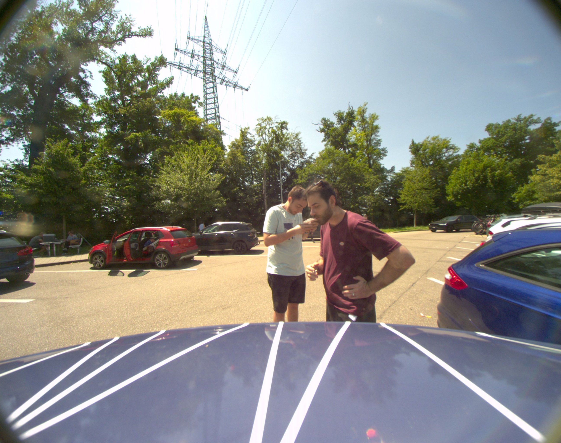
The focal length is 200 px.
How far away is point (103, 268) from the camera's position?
623 cm

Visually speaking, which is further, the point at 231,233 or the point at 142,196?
the point at 142,196

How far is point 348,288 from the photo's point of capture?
117 centimetres

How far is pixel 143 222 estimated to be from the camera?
2060cm

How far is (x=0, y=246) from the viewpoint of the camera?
5503mm

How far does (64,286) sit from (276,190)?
25.0 m

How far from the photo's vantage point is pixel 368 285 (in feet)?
3.71

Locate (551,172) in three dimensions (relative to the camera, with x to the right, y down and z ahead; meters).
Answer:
(18.95, -3.62, 13.81)

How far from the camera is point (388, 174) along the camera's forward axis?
39205 millimetres

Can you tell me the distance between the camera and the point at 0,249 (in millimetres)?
5489

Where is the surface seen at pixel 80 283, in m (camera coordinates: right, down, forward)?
(-6.02, 1.80, 5.89)

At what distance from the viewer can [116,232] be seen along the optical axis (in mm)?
19176

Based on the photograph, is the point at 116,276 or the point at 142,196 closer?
the point at 116,276

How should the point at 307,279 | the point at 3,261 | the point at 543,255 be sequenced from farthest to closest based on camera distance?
the point at 3,261
the point at 543,255
the point at 307,279

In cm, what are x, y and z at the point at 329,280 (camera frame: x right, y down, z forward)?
(32, 38, 132)

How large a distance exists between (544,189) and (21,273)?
92.7ft

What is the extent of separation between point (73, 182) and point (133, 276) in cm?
1077

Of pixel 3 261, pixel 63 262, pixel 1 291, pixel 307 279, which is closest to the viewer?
pixel 307 279

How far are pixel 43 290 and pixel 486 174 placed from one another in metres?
36.7

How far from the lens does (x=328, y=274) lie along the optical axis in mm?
1168

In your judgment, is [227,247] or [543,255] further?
[227,247]

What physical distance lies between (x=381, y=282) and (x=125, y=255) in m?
7.58

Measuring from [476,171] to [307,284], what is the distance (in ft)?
111
